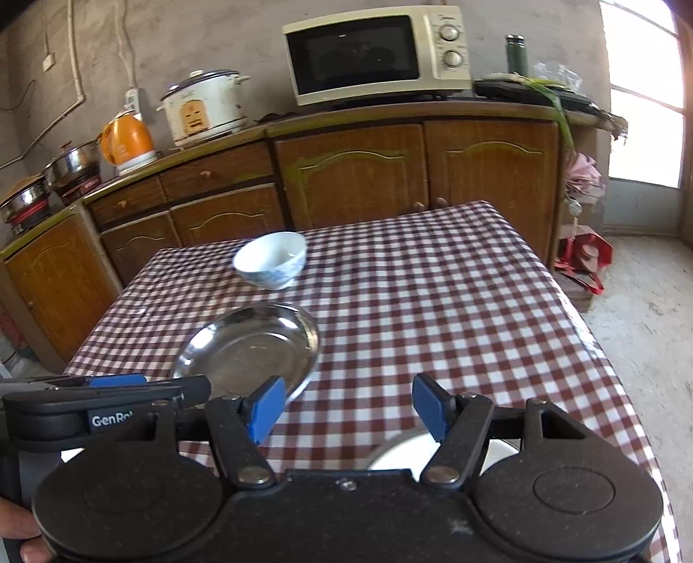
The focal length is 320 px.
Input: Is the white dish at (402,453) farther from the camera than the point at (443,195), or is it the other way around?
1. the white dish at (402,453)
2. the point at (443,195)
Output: 2. the point at (443,195)
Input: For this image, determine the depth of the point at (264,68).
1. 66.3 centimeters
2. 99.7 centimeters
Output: 2. 99.7 centimeters
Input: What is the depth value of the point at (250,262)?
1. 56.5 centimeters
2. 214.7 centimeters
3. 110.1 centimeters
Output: 1. 56.5 centimeters
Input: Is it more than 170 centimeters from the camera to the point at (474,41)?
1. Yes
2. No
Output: 2. No
